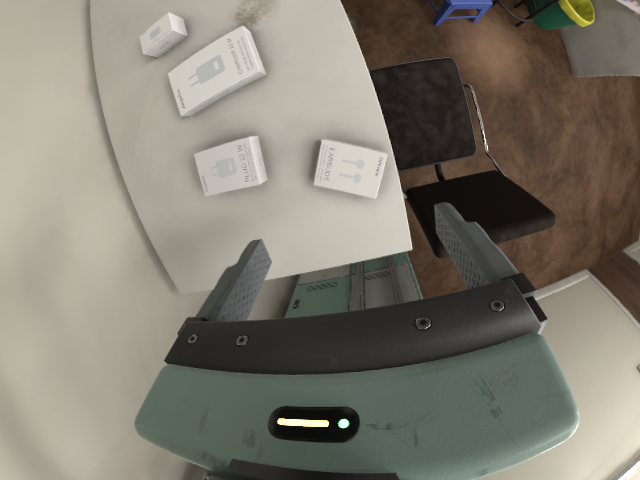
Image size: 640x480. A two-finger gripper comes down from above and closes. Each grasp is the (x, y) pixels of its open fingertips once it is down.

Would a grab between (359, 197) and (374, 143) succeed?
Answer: Yes

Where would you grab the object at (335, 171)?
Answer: [[343, 196], [356, 137]]

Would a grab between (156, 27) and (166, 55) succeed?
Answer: Yes

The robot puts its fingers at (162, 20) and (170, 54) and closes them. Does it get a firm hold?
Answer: Yes

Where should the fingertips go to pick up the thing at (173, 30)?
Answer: [[152, 58], [185, 19]]

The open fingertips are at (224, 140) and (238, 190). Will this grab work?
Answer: Yes

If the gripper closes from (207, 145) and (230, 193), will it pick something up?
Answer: Yes

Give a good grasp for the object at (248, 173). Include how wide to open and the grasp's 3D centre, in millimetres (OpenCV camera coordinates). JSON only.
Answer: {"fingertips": [[226, 137], [239, 192]], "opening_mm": 90, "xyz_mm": [-136, -116, 353]}

